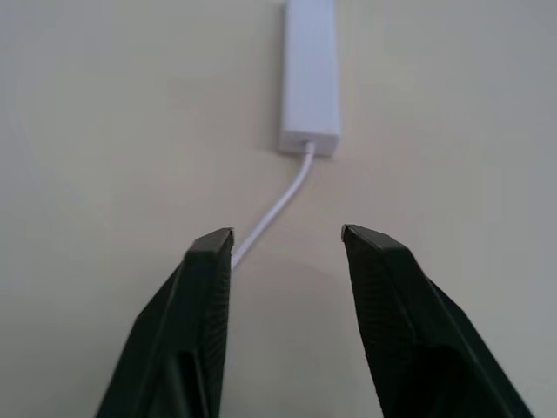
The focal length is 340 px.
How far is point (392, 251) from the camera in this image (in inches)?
2.90

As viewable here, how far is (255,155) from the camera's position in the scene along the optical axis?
0.14 meters

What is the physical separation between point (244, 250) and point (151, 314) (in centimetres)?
5.4

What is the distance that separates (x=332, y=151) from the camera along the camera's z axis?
14.1cm

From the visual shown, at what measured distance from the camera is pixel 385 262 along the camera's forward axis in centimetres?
7.0

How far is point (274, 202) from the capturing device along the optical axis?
0.434 feet

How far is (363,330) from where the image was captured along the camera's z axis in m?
0.08

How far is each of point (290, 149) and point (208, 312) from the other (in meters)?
0.09

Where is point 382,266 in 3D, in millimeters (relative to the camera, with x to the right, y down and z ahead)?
(22, 12, 70)

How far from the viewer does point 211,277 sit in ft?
0.22

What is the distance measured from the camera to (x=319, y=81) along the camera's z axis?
14.6 centimetres

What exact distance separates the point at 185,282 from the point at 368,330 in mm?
42

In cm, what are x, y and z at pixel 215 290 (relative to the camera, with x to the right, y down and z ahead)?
(-1.1, 1.6, 6.8)

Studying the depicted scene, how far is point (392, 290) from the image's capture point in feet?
0.21

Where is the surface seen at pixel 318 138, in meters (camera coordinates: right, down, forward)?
(0.018, -0.028, 0.137)
